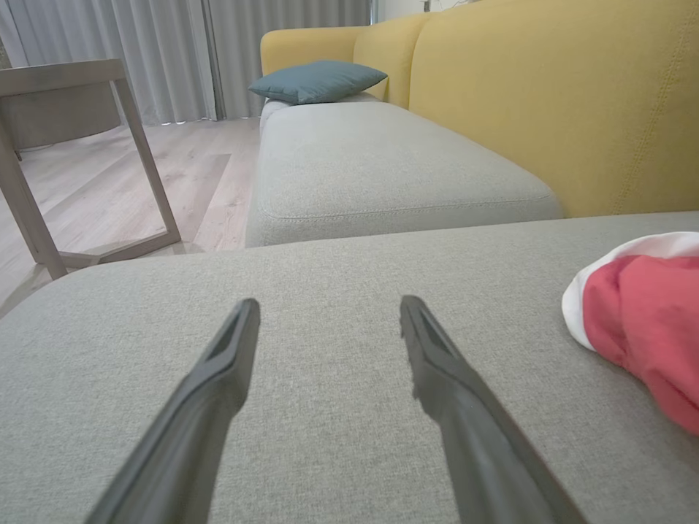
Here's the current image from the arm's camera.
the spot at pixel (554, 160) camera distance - 721 millimeters
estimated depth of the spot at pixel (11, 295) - 953 millimeters
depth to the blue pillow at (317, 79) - 1574 millimeters
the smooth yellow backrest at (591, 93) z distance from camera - 629 millimeters
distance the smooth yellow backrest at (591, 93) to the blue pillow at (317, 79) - 1210 millimeters
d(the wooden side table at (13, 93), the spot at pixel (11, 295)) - 622 millimeters
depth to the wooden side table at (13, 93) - 650 millimeters
